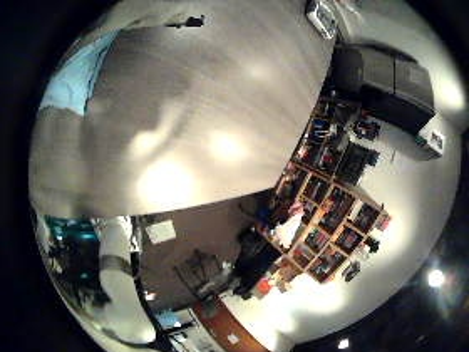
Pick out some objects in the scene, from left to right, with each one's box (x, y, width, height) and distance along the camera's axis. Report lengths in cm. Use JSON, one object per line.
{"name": "white box", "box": [146, 220, 30, 25], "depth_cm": 103.4}
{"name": "black chair", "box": [173, 250, 48, 52], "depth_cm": 170.0}
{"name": "wooden cube bookshelf", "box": [273, 163, 112, 120], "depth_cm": 160.4}
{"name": "small black object", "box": [342, 261, 18, 21], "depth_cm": 121.4}

